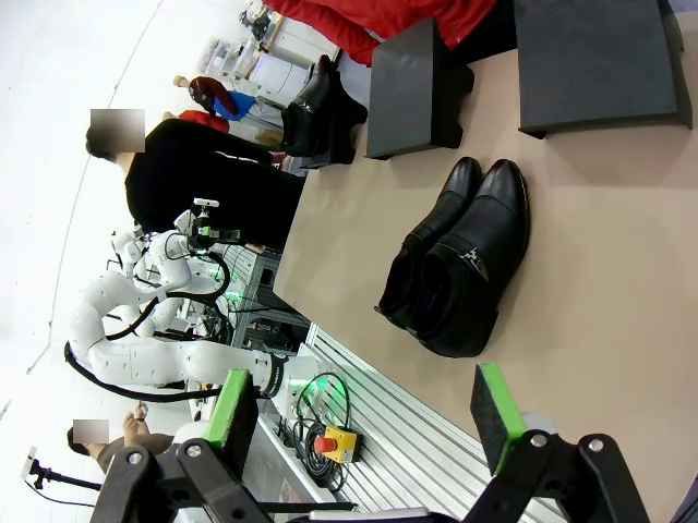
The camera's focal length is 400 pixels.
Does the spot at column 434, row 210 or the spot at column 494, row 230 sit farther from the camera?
The spot at column 434, row 210 is further away.
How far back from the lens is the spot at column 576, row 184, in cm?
I'd say 42.1 cm.
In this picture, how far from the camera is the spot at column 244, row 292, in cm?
208.3 cm, roughly.
